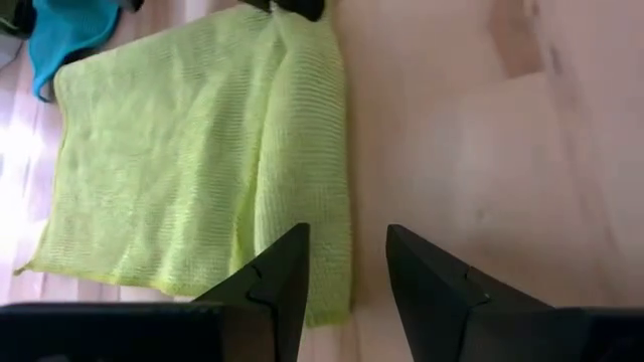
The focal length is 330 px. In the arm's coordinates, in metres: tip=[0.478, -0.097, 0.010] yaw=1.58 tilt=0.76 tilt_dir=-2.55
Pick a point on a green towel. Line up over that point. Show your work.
Green towel: pixel (202, 157)
Spot straight below the gripper: (372, 244)
Gap right in the image: about -0.084 m
Gap up in the image: about 0.046 m
Image right, in the arm's axes = (cos(yaw), sin(yaw)) = (cos(1.58), sin(1.58)) = (-0.009, 1.000)
Image up, in the arm's axes = (-sin(yaw), cos(yaw)) = (-1.000, -0.009)
Move = gap right * image right + gap up * image up = -0.084 * (-0.009, 1.000) + 0.046 * (-1.000, -0.009) = (-0.045, -0.084) m
New position = tip + move = (0.478, -0.097) + (-0.045, -0.084) = (0.433, -0.181) m
Distance to move = sqrt((-0.045)^2 + (-0.084)^2) = 0.095 m
Lined up before the move (within 0.02 m)? 0.095 >= 0.02, so no
